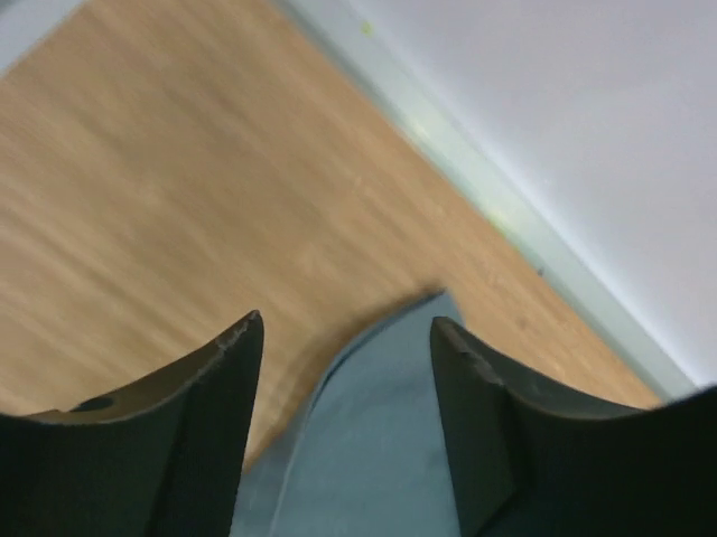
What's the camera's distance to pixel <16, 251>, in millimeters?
I'd estimate 176 millimeters.

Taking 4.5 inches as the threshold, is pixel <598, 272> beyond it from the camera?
yep

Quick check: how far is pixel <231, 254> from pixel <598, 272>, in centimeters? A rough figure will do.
They're about 22 centimeters apart.

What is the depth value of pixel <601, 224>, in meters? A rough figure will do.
Estimated at 0.26 meters.

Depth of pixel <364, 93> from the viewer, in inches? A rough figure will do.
It's roughly 9 inches from the lens.

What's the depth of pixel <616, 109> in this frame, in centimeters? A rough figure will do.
Around 19 centimeters.

